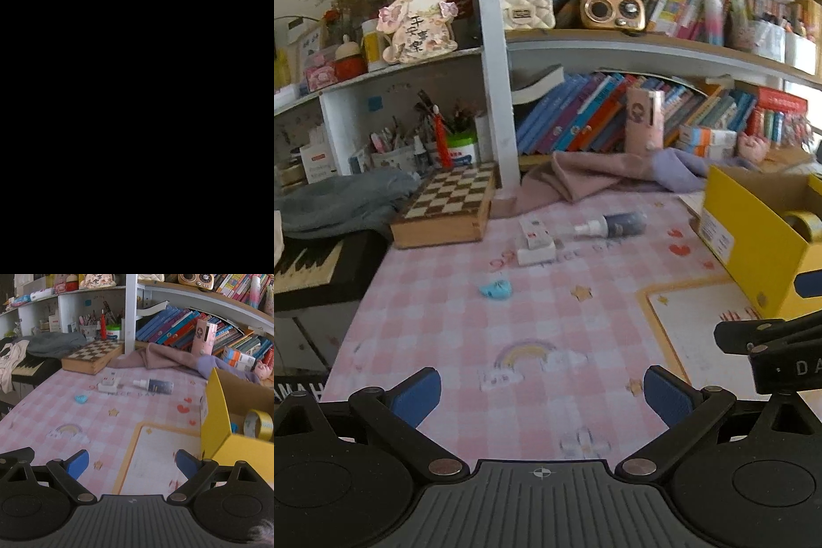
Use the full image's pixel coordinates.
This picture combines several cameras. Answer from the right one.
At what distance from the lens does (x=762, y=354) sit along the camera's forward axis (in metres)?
0.109

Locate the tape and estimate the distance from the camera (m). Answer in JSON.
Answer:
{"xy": [806, 225], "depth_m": 0.373}

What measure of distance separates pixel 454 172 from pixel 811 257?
65.4cm

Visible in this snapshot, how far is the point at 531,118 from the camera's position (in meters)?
0.697

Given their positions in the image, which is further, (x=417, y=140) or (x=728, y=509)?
(x=417, y=140)

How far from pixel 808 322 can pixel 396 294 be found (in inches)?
17.48

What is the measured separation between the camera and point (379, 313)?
0.385m

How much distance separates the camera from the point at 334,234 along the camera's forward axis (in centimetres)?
50.3

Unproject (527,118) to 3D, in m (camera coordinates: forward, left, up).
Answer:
(0.696, 0.045, 0.354)

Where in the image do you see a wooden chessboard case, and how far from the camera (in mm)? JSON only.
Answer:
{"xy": [450, 206], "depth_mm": 512}

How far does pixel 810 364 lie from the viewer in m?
0.091

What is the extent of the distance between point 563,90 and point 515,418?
26.45 inches

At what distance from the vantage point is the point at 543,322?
1.190 ft

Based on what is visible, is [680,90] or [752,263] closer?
[752,263]

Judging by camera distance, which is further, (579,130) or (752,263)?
(579,130)

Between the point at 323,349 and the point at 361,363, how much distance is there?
3.158 feet

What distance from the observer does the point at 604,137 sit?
725 mm

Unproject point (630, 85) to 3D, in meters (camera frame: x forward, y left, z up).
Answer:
(0.660, -0.189, 0.438)

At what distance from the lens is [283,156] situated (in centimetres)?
80.7

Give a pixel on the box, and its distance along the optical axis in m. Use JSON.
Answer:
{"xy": [764, 246], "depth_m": 0.329}

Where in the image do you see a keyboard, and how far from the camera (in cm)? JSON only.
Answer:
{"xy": [308, 268], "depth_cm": 46.6}
